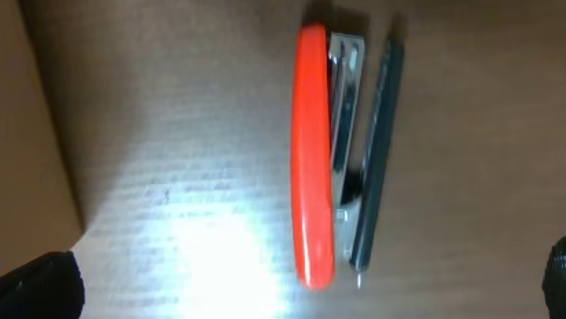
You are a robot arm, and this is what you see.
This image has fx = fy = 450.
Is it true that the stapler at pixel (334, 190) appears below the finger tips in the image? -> no
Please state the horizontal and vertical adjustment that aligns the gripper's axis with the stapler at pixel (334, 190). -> 1.4 cm right; 3.1 cm down
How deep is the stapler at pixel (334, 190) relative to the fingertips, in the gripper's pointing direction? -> 8.4 cm
